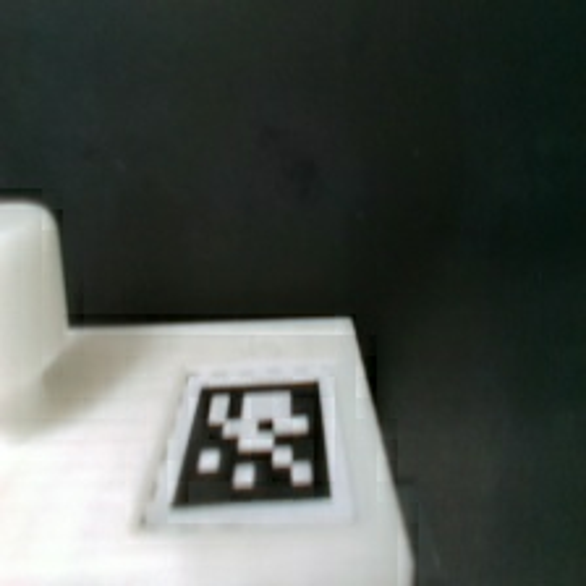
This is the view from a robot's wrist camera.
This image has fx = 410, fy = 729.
> Estimate the camera's range to the spot at (158, 260). No need to be exact. Write numbers in words.
nine centimetres
> Length of the straight line joining the spot at (487, 113) and the spot at (349, 213)? No need to be exact. Write numbers in words.
three centimetres
> Work out how far the spot at (119, 223) is from the spot at (66, 35). No need to be exact. Write numbers in words.
two centimetres
> If I'm looking through this camera, how far away is the spot at (66, 35)? No need to be exact. Write numbers in words.
eight centimetres
